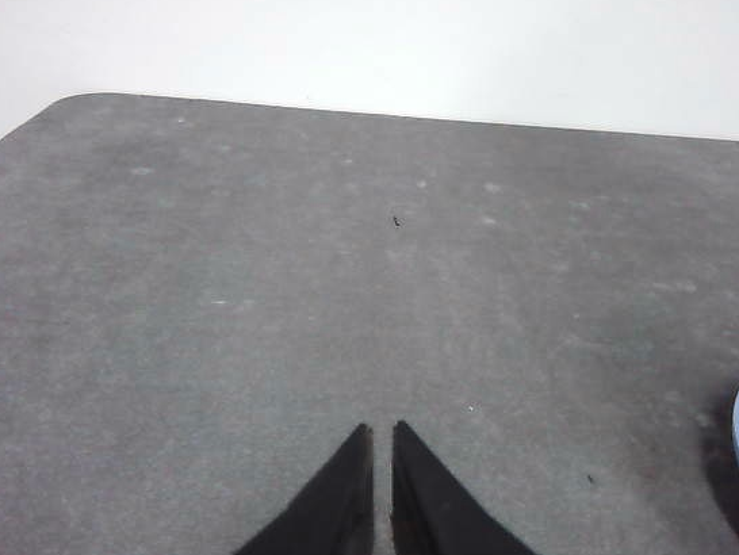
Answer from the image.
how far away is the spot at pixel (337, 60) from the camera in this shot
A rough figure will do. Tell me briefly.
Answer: About 68 cm.
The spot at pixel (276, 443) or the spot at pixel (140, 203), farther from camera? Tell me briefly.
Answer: The spot at pixel (140, 203), by depth.
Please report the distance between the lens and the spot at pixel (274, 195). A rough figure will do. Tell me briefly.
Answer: Somewhere near 50 cm.
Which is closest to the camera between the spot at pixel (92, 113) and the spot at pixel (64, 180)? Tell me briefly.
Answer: The nearer one is the spot at pixel (64, 180).
